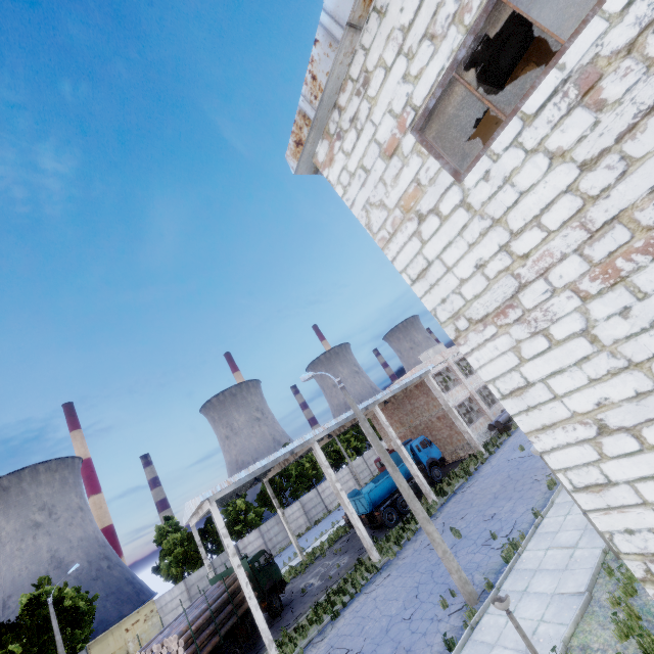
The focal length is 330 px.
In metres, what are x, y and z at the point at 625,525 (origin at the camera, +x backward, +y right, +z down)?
(-3.62, 3.31, 2.20)

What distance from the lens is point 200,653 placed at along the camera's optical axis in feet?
50.9

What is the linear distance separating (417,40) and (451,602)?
1600 centimetres

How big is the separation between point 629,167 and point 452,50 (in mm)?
2287

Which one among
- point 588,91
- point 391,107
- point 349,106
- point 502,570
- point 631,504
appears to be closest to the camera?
point 588,91

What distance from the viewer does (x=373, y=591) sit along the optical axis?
1623 cm

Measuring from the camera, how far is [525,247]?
144 inches

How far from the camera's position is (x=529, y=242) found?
142 inches

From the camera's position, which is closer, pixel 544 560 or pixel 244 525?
pixel 544 560

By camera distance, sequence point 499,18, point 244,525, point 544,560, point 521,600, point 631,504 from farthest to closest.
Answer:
point 244,525 > point 544,560 > point 521,600 > point 499,18 > point 631,504

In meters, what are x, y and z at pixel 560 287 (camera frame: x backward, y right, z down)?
(-3.50, 2.50, -0.42)

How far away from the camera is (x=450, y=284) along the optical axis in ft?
14.7

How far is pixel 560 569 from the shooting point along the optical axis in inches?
401

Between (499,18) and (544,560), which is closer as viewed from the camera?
(499,18)

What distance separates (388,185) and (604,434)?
13.4 ft

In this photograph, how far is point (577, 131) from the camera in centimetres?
307

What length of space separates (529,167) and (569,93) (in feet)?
2.11

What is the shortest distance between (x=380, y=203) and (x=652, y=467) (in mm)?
4471

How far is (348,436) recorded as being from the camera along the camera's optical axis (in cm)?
5484

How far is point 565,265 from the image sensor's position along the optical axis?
341 centimetres

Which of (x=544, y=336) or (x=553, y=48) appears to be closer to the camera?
(x=544, y=336)

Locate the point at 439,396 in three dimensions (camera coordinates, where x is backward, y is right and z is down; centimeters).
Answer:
(-2891, 998, 619)

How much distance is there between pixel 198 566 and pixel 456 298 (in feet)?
155
